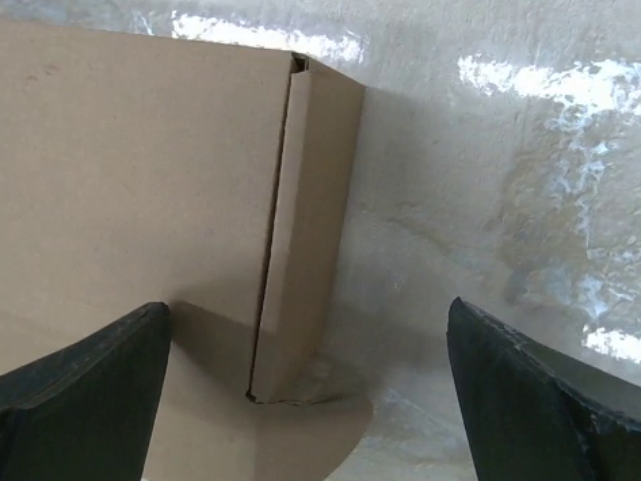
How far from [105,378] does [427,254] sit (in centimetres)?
11.0

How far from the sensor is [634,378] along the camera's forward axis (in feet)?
0.533

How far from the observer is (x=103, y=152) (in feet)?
0.488

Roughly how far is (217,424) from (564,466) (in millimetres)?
101

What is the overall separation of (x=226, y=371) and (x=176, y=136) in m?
0.066

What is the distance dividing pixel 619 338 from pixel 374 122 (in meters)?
0.101

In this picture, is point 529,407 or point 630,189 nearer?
point 529,407

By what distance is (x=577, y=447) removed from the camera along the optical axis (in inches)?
2.98

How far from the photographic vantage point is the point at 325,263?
17.4 centimetres

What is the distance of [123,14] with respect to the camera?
199 millimetres

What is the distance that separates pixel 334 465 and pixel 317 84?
12.4 centimetres

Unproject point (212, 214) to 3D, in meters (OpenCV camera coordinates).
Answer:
(-0.029, -0.007, 0.140)

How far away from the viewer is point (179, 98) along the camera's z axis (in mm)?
138

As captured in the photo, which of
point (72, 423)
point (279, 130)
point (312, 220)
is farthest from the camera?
point (312, 220)

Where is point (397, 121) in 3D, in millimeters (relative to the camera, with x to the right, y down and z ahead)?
(25, -38, 173)

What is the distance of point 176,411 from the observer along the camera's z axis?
0.157 m

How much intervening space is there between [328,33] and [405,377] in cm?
12.0

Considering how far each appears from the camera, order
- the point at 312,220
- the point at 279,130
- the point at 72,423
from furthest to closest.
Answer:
1. the point at 312,220
2. the point at 279,130
3. the point at 72,423

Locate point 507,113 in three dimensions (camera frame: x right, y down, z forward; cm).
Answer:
(5.6, -3.8, 16.1)

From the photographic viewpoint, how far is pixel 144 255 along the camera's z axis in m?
0.150

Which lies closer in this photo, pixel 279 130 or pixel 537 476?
pixel 537 476

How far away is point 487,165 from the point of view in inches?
6.53

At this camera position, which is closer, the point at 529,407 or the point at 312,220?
the point at 529,407
